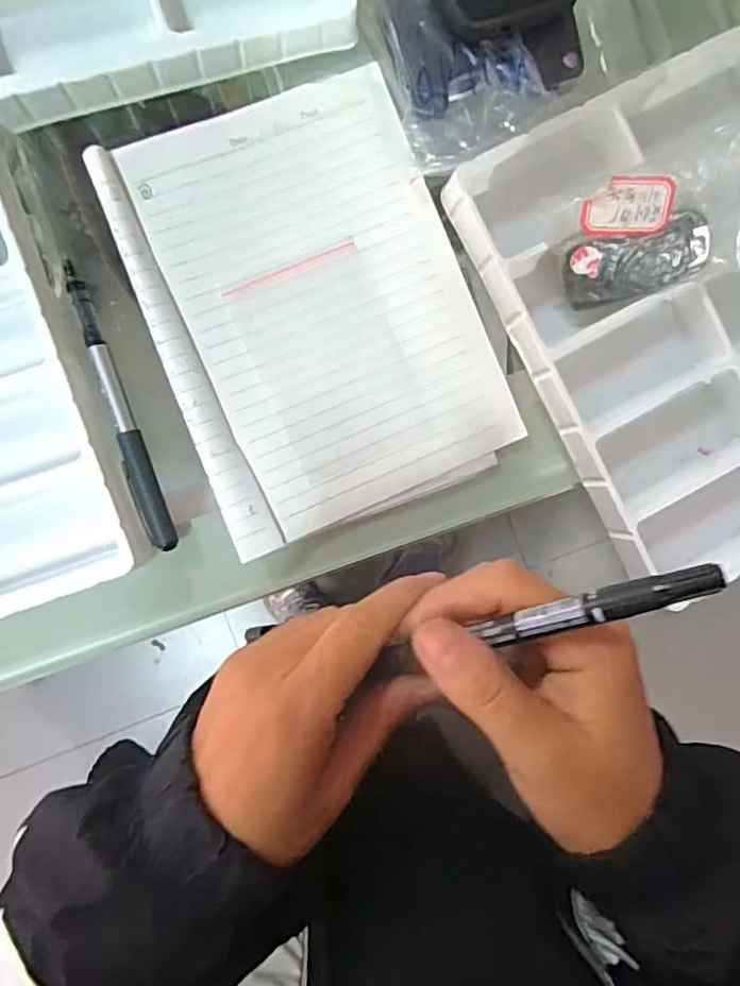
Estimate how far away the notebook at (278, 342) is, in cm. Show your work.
Opposite edges: (230, 112), (388, 507)
True size ≈ 20.7 cm
Size in the image = √((388 - 230)² + (507 - 112)²) = 425 px
Focal length ≈ 600 px
Distance from the camera = focal length · true size / size in the image = 600 · 20.7 / 425 = 29.2 cm
